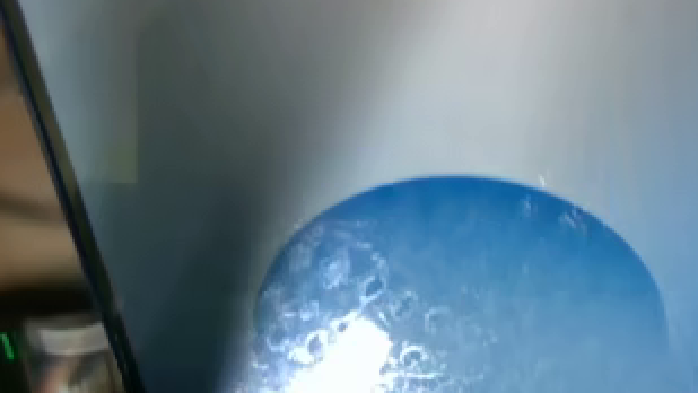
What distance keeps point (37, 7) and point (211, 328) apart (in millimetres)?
35

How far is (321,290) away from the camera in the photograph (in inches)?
2.99

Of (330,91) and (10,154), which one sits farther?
(10,154)

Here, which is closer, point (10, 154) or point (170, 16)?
point (170, 16)

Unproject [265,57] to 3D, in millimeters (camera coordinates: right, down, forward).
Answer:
(-7, -12, 65)

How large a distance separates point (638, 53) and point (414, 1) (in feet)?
0.062

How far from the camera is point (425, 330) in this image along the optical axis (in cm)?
7.6

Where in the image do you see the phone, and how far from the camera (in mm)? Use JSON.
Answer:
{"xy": [466, 240], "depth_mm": 70}

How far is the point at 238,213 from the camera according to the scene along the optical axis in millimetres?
73

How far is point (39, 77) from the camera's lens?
7.0 cm

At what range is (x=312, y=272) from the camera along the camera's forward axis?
7.5 centimetres

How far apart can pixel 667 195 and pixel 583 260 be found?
1.0 centimetres

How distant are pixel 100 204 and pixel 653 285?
5.5cm

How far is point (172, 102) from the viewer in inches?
2.71

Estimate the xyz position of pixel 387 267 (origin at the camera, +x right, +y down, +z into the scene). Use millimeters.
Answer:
(4, 7, 73)

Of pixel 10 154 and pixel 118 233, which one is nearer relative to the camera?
pixel 118 233

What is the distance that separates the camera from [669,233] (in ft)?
0.215

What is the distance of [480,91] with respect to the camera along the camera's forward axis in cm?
6.3
